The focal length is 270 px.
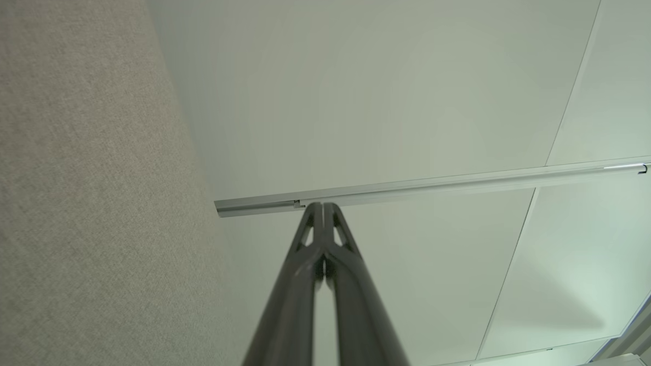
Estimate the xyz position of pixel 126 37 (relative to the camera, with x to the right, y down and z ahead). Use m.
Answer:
(-0.198, -0.146, 0.264)

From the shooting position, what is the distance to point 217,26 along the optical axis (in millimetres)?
580

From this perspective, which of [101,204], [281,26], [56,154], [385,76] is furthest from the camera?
[385,76]

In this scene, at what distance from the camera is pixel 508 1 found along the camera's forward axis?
0.60m

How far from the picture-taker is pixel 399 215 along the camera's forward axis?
88.0 cm

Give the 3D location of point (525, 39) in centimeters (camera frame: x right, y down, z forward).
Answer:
(49.9, -35.9, 64.6)

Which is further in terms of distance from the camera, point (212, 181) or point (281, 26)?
point (212, 181)

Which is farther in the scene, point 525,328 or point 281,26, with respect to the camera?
point 525,328

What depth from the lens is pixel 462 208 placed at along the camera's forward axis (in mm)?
895

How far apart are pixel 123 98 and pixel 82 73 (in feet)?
0.15

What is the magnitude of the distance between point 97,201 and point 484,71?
810mm

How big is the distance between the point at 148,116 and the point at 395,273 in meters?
0.95

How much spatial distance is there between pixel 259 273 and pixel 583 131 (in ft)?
3.74

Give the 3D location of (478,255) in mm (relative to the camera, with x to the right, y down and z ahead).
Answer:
(593, 278, 1005)

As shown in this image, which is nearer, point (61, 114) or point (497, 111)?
point (61, 114)

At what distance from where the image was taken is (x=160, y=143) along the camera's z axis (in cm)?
29.6

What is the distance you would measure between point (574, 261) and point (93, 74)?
1.57 meters

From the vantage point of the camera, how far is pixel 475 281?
1.08 m

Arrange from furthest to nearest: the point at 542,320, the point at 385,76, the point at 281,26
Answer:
the point at 542,320, the point at 385,76, the point at 281,26

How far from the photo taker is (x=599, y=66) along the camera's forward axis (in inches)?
27.00

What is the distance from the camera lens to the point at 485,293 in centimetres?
112.0

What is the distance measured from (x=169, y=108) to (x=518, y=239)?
3.861 feet

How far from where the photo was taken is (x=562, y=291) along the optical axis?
116.3 cm
